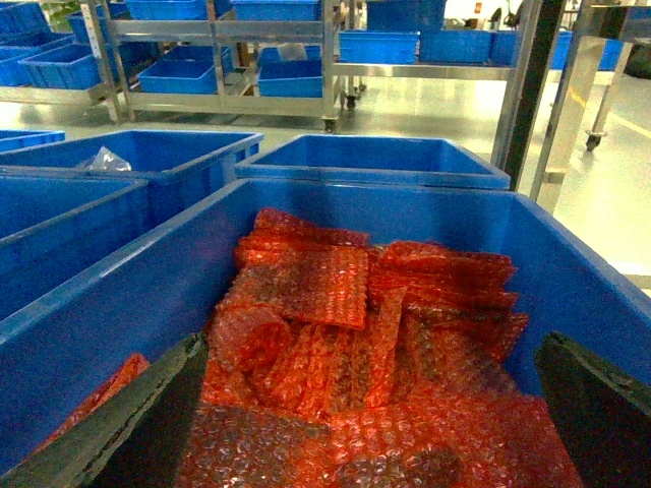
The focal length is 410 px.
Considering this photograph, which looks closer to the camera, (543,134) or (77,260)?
(77,260)

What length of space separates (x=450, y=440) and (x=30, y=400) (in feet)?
0.73

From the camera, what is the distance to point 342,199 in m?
0.52

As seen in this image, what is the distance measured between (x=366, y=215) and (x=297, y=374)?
0.27 meters

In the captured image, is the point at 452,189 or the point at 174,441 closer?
the point at 174,441

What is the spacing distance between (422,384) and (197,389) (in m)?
0.23

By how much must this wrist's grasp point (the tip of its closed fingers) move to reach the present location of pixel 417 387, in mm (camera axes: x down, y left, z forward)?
(75, -53, 193)

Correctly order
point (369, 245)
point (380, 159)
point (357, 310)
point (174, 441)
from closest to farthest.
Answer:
point (174, 441)
point (357, 310)
point (369, 245)
point (380, 159)

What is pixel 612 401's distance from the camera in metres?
0.08

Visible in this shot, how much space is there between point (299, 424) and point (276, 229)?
0.28 m

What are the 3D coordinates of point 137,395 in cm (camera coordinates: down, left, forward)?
(2.6, 3.5, 7.4)

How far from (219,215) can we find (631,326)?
0.36 m

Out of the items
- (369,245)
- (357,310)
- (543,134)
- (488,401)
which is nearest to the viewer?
(488,401)

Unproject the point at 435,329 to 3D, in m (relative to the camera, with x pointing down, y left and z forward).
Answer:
(0.075, -0.100, 0.391)

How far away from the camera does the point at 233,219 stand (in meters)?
0.47

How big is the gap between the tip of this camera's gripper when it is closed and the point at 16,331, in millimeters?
193

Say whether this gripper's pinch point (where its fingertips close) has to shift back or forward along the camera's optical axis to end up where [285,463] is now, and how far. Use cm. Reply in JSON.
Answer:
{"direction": "forward", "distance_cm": 11.6}

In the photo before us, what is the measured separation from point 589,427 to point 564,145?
2.441 ft

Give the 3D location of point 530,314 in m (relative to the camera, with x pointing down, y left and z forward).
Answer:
(0.057, -0.182, 0.372)

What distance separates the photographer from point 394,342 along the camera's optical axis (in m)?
0.33

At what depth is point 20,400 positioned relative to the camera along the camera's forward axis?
0.667 feet

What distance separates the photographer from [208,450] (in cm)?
21.2

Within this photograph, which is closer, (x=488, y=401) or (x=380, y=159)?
(x=488, y=401)

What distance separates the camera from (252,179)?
52.3 cm

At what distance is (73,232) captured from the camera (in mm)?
386

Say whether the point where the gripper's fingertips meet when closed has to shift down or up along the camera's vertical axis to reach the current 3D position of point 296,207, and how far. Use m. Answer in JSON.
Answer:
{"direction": "up", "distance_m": 0.080}

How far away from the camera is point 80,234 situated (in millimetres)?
395
